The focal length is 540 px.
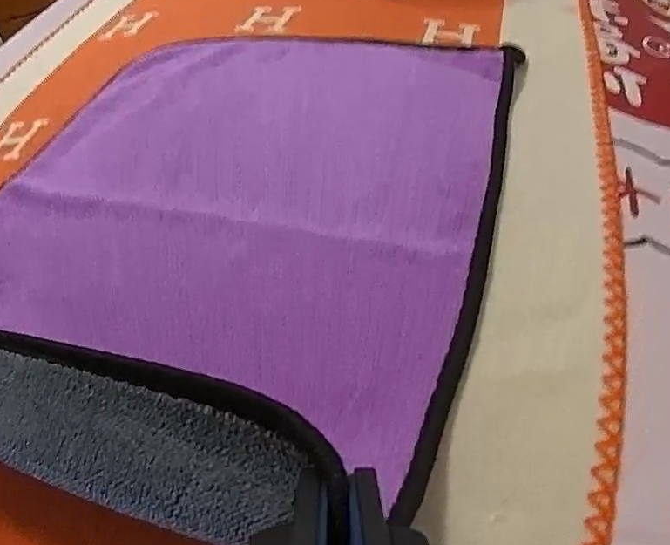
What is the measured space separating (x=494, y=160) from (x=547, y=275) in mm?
75

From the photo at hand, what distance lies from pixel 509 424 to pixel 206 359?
0.401 feet

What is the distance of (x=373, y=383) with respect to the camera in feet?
0.647

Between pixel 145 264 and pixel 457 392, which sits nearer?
pixel 457 392

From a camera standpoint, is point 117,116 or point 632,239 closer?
point 632,239

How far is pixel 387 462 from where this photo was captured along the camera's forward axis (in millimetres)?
177

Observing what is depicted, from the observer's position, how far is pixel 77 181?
295mm

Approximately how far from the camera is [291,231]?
24.9cm

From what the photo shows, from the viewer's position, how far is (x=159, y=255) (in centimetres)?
24.9

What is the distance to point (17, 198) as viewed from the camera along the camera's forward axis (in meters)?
0.296

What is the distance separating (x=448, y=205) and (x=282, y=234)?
79mm

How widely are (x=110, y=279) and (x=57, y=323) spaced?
33 mm

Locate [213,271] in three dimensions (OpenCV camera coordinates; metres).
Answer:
(-0.055, -0.001, 0.239)

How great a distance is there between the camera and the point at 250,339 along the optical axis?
0.214 m

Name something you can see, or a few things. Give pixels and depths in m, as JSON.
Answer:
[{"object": "towel", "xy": [264, 215], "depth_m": 0.257}]

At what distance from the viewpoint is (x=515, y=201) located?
255 mm

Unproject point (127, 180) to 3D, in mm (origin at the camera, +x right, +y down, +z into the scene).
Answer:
(-118, -55, 288)

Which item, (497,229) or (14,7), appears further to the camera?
(14,7)
